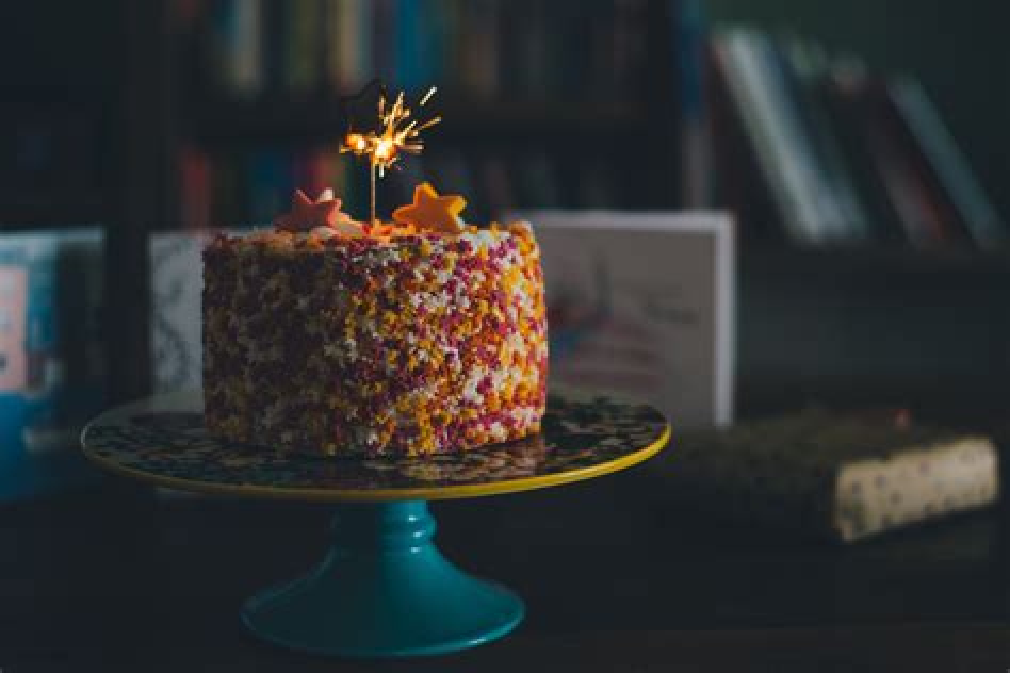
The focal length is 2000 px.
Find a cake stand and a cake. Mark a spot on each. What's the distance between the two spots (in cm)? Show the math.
Cake stand: at (376, 518), depth: about 97.5 cm
Cake: at (373, 333), depth: about 95.2 cm
Gap in the image plane: about 9.0 cm
Depth gap = 97.5 - 95.2 = 2.3 cm
Distance = sqrt(gap in the image plane^2 + depth gap^2) = sqrt(9.0^2 + 2.3^2) = 9.3 cm
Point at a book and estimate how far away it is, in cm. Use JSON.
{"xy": [829, 473], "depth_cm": 110.1}
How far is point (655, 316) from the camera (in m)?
1.36
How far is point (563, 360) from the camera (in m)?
1.40
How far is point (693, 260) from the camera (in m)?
1.34
